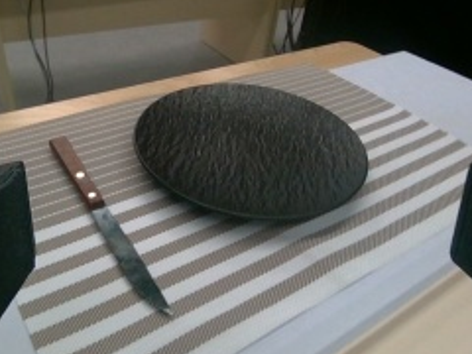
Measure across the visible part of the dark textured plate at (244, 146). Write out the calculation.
Physical span ≈ 20.0 cm
Opposite edges: (137, 132), (365, 170)
Apparent span = √((365 − 137)² + (170 − 132)²) = 231 px
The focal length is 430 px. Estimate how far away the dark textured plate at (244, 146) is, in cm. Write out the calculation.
Distance = focal length × physical span / apparent span = 430 × 20.0 / 231 = 37.2 cm
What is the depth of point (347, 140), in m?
0.399
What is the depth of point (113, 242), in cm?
30.1
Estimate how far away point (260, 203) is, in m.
0.328
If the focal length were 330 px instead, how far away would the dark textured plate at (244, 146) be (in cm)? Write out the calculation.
Distance = focal length × physical span / apparent span = 330 × 20.0 / 231 = 28.6 cm
